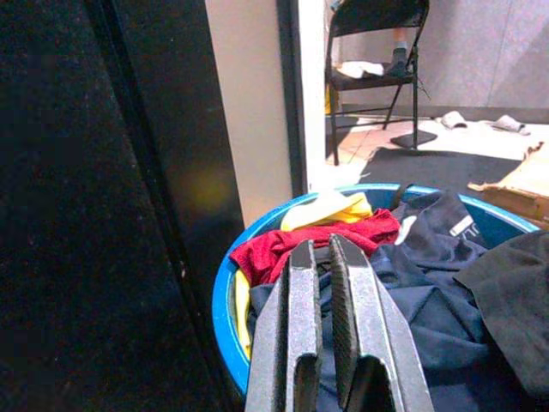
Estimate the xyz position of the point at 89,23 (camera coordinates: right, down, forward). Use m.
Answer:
(-0.106, -0.104, 0.198)

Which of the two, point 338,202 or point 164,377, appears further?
point 338,202

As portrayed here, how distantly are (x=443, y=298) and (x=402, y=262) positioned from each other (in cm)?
4.2

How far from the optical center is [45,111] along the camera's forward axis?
18.1cm

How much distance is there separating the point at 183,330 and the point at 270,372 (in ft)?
0.85

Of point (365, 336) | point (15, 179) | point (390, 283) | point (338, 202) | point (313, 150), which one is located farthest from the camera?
point (313, 150)

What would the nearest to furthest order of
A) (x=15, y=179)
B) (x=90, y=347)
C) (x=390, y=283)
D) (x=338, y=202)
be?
1. (x=15, y=179)
2. (x=90, y=347)
3. (x=390, y=283)
4. (x=338, y=202)

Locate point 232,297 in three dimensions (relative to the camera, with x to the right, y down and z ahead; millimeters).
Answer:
(-39, 80, 310)

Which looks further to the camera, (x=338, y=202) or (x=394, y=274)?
(x=338, y=202)

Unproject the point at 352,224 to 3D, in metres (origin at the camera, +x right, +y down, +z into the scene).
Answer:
(0.081, 0.019, 0.375)

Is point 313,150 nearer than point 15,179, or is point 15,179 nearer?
point 15,179

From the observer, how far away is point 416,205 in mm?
418

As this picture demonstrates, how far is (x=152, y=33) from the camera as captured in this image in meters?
0.25

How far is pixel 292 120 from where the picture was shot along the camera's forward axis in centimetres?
113.4

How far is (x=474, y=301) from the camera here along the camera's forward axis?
11.11 inches

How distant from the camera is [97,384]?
0.24m

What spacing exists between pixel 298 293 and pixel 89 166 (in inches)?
7.01

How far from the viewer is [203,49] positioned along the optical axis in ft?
1.02

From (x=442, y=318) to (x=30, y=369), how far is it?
0.27 meters

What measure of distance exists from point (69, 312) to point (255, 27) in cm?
92.3

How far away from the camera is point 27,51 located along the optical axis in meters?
0.17

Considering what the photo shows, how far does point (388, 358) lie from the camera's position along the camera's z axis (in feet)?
0.22

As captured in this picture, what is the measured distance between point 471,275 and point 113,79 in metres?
0.31
